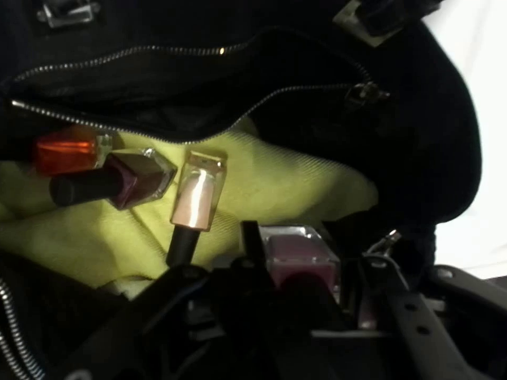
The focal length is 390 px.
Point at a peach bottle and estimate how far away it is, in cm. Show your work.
Position in the image: (196, 203)
Opposite edges: (174, 205), (214, 214)
Size in the image = √((214 - 174)² + (214 - 205)²) = 41 px
Real size ≈ 2.6 cm
Distance from the camera = focal length × real size / size in the image = 390 × 2.6 / 41 = 24.7 cm
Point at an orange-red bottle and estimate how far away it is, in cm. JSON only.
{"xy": [65, 152], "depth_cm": 22.6}
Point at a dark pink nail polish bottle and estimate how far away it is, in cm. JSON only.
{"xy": [299, 251], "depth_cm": 14.9}
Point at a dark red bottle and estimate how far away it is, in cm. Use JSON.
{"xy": [141, 179], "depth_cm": 22.3}
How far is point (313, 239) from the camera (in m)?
0.161
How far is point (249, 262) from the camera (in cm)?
12.7
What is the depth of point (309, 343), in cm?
8.3
